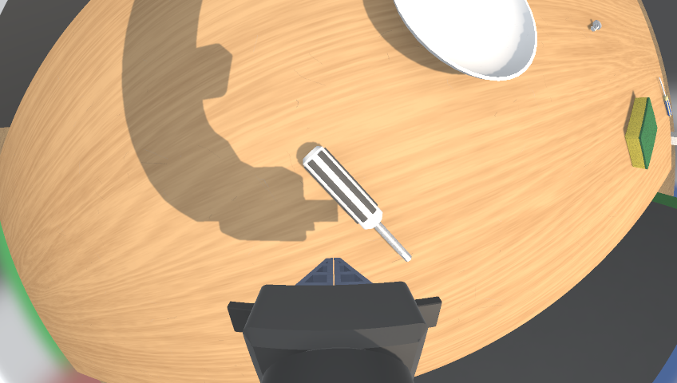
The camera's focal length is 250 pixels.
Camera-wise, point <538, 278> or the screwdriver at <349, 194>, which is closer? Use a full sentence.
Answer: Comparing point <538, 278> with the screwdriver at <349, 194>, the nearer to the camera is the screwdriver at <349, 194>.
Looking at this photo, what's the depth of the bowl at <475, 34>? Use a full sentence.
Answer: The camera sees the bowl at <475, 34> at a depth of 0.175 meters.
Does point <544, 123> fall at a range of less than 0.1 meters from the camera? Reply YES or NO.
Answer: NO
Under 0.1 meters from the camera, point <171, 59>? Reply YES or NO.
Answer: NO
What's the depth to point <164, 49>? Use a full sentence.
Answer: The camera sees point <164, 49> at a depth of 0.175 meters.
From where this photo was taken, how far away is point <354, 65>? Use a full sentence.
Answer: The z-distance from the camera to point <354, 65> is 0.186 meters.
Let me know the depth of point <89, 238>. Use a full sentence.
Answer: Point <89, 238> has a depth from the camera of 0.211 meters.
Work out how far point <548, 166> is from the camera's viewpoint. Use a full sentence.
Answer: From the lens, point <548, 166> is about 0.205 meters away.
